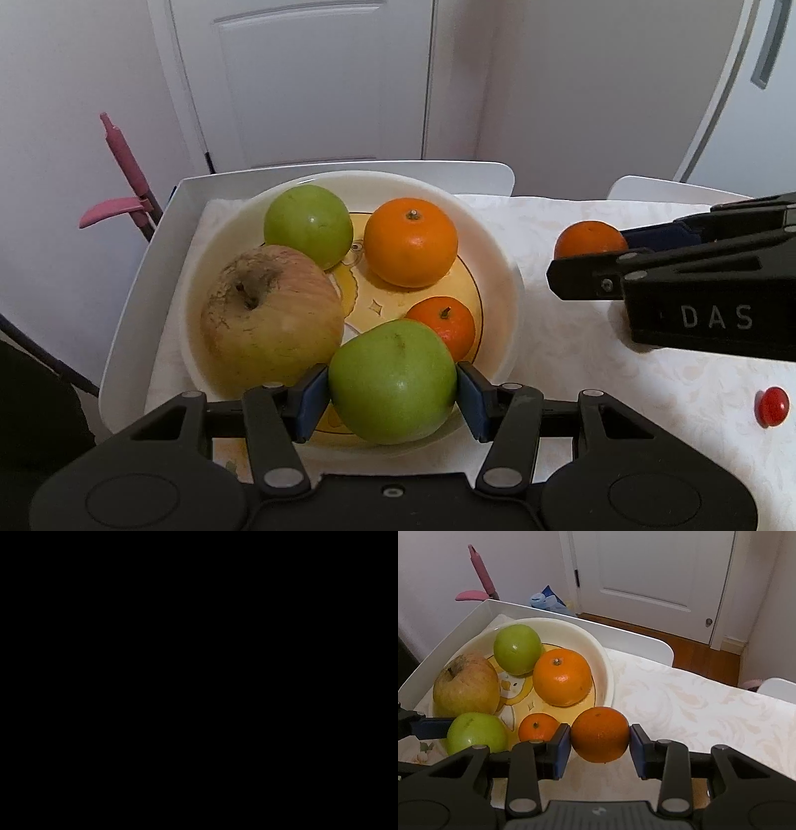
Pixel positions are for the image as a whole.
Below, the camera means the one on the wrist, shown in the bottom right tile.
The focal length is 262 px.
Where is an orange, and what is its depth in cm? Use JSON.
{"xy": [600, 735], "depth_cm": 12.9}
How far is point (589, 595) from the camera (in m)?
1.42
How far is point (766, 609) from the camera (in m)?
0.90
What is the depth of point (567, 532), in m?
1.15
